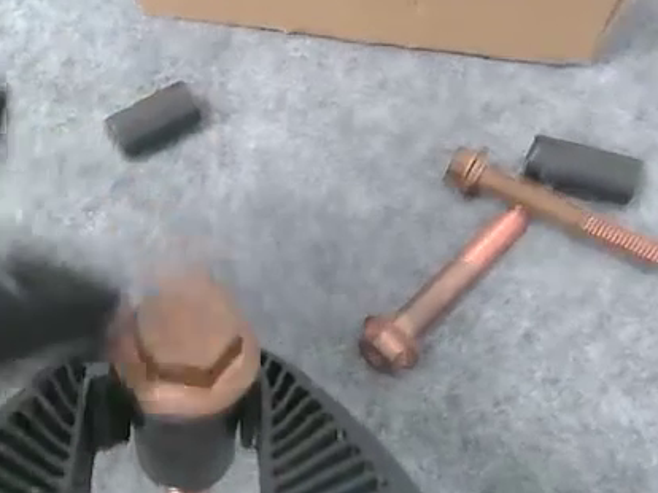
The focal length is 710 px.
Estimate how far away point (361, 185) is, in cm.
26.6
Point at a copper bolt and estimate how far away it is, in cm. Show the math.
Location: (472, 175)
Endpoints: (452, 161), (653, 266)
Span in the image = sqrt((653 - 452)^2 + (266 - 161)^2) = 227 px
Physical span: about 7.3 cm
Depth = focal length * physical span / span in the image = 710 * 7.3 / 227 = 22.8 cm
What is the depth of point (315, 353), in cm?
23.6
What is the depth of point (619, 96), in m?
0.276
